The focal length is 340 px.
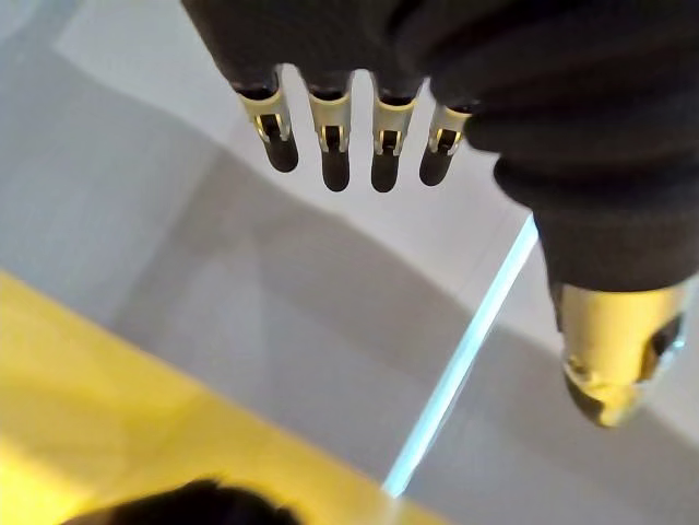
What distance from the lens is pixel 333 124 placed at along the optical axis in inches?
6.14

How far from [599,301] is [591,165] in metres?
0.055

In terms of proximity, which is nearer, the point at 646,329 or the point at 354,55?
the point at 354,55

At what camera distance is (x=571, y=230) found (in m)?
0.078

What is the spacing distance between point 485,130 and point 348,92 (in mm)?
90

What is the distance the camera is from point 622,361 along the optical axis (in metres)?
0.116

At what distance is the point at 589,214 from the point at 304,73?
0.078m

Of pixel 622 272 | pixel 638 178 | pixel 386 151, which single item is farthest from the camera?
pixel 386 151

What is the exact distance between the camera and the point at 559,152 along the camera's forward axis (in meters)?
0.062

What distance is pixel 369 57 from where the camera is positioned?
74 mm

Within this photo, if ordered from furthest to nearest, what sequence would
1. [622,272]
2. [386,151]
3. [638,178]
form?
[386,151]
[622,272]
[638,178]

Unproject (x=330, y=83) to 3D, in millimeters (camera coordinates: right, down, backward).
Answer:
(-8, -61, -106)

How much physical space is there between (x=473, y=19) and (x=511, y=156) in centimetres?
2.6

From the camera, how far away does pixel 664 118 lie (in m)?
0.052

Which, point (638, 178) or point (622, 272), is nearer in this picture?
point (638, 178)

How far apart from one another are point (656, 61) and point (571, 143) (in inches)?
0.58

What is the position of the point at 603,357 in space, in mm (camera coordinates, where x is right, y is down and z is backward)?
(85, 26, -119)

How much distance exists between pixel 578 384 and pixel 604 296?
5.1 centimetres

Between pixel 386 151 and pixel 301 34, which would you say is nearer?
pixel 301 34

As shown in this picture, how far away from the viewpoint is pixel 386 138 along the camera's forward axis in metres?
0.165

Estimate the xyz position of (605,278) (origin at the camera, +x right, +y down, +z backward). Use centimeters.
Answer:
(6.4, -0.1, -8.8)

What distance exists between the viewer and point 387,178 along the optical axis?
209mm

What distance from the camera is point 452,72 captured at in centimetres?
6.2
